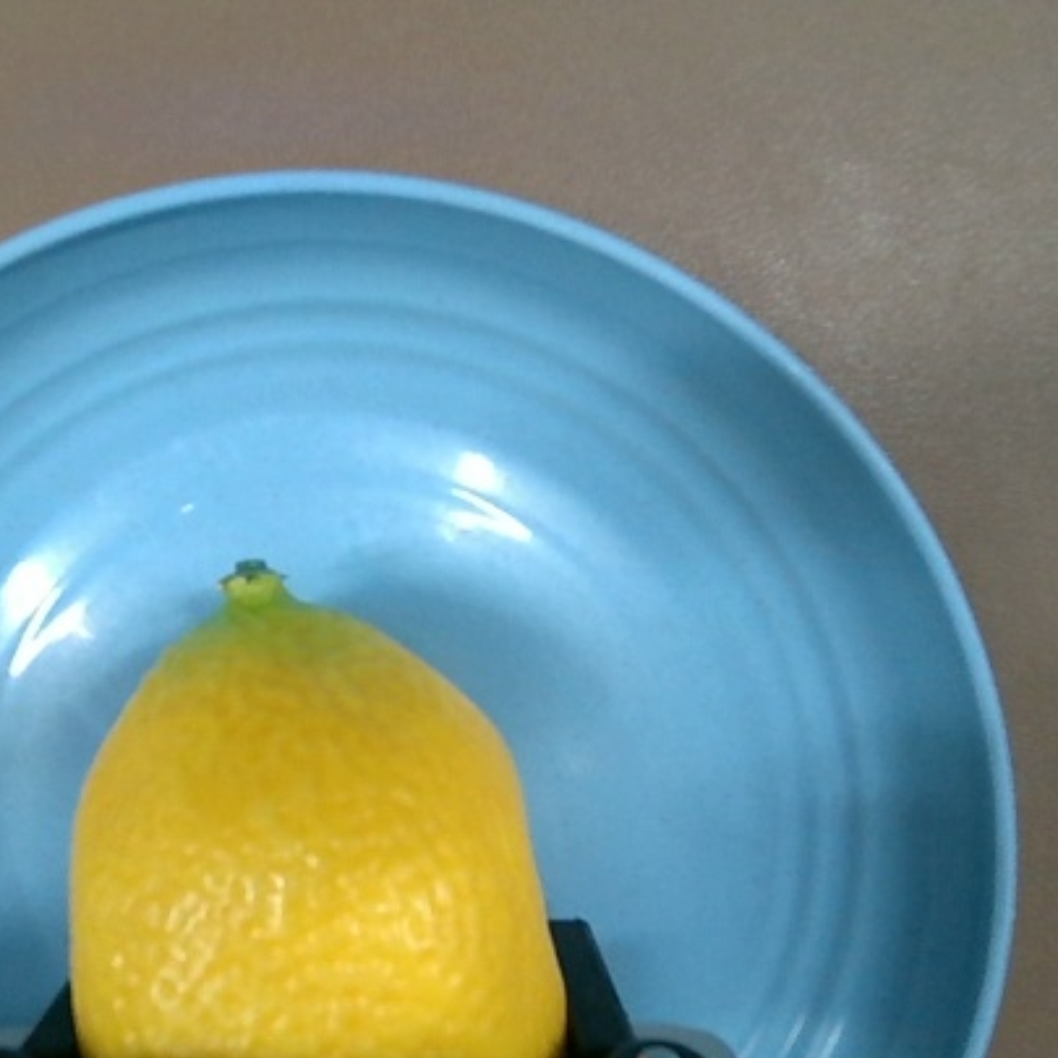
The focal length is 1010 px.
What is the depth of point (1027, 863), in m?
0.17
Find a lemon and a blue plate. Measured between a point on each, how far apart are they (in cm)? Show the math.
Lemon: pixel (320, 1004), depth ≈ 10.1 cm
Blue plate: pixel (500, 440), depth ≈ 15.5 cm
Difference in the image plane ≈ 6.8 cm
Depth difference = 15.5 − 10.1 = 5.4 cm
Distance = √(difference in the image plane² + depth difference²) = √(6.8² + 5.4²) = 8.7 cm
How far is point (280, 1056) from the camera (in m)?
0.10
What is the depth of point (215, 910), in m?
0.10
